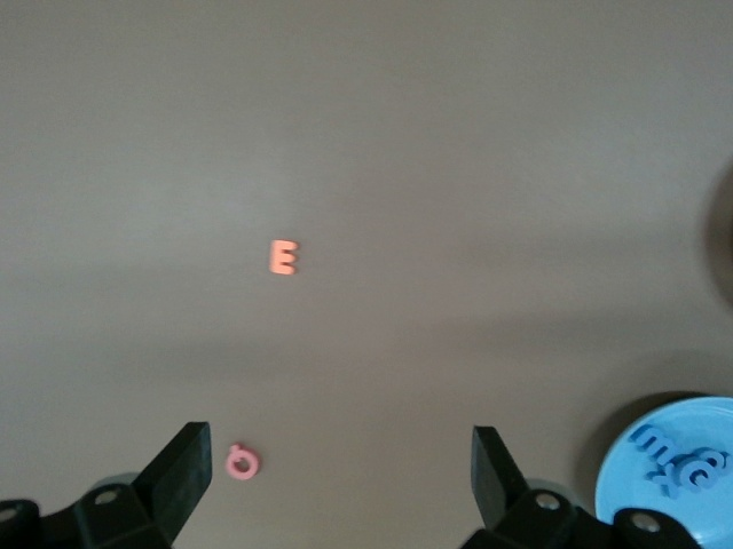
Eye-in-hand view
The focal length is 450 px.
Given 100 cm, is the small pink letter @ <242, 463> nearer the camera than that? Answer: yes
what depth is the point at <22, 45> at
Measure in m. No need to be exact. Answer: 0.42 m
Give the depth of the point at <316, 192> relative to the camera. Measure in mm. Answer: 417 mm
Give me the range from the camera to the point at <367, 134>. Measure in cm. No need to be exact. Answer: 41 cm
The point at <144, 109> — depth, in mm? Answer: 420 mm
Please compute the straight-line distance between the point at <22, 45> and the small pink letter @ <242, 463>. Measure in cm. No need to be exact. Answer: 46 cm
